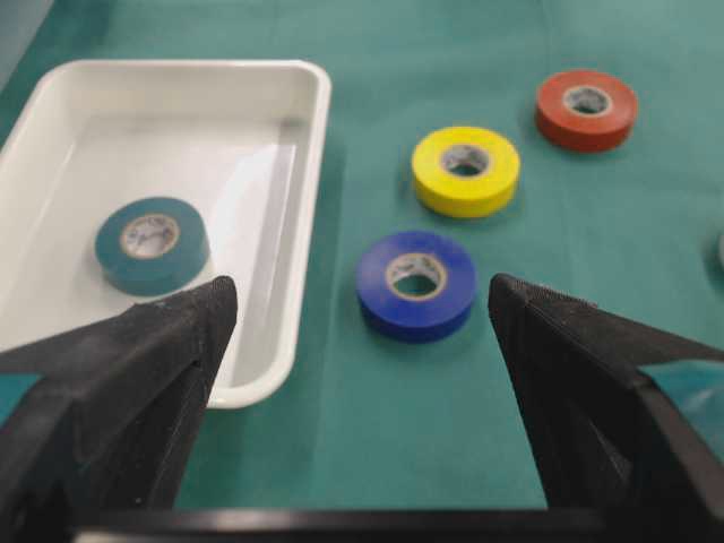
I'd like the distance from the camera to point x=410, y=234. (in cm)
Roughly 46.8 cm.
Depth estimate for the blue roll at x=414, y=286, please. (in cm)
Roughly 46.0 cm.
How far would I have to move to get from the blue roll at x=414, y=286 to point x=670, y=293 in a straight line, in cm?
Roughly 16.0 cm.
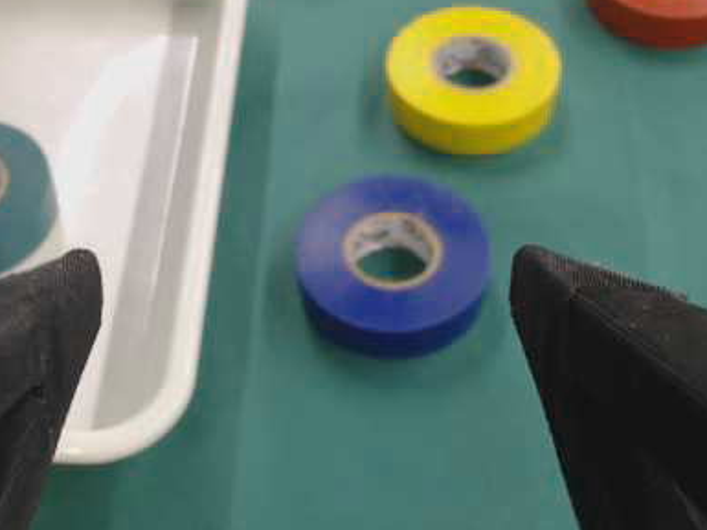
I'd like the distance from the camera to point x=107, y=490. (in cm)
Roughly 40.5 cm.
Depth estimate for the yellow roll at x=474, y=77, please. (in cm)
Roughly 52.7 cm.
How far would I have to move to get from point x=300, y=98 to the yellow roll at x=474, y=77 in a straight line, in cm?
Roughly 7.9 cm.
